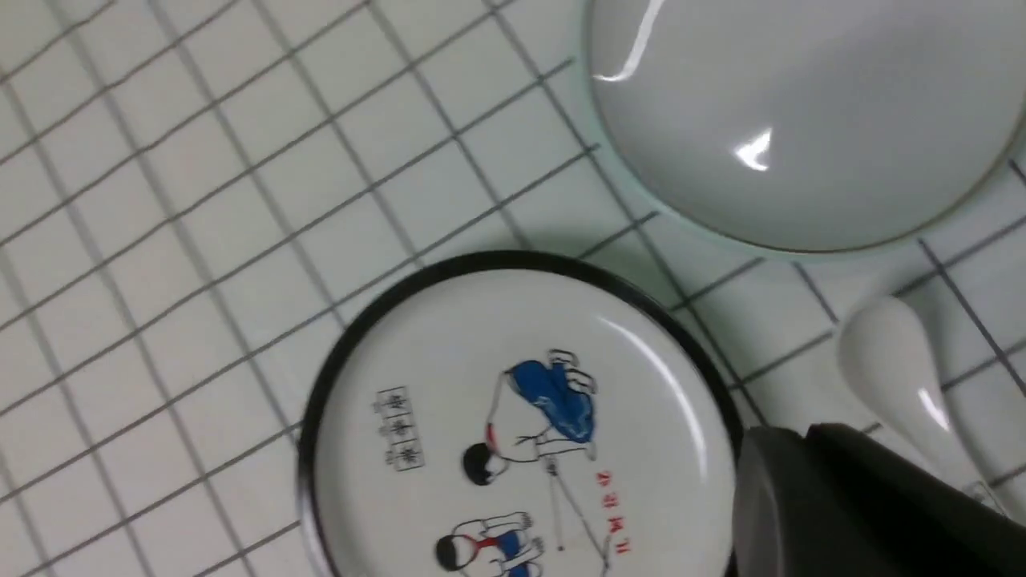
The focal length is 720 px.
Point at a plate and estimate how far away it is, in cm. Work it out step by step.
Position in the image: (522, 425)
Edge pixels: (306, 414), (736, 414)
Apparent size = 736 − 306 = 430 px
Real size ≈ 17.9 cm
Depth = focal length × real size / apparent size = 720 × 17.9 / 430 = 30.0 cm
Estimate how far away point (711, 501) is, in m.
0.294
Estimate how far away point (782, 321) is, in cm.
30.6
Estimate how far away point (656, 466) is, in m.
0.304
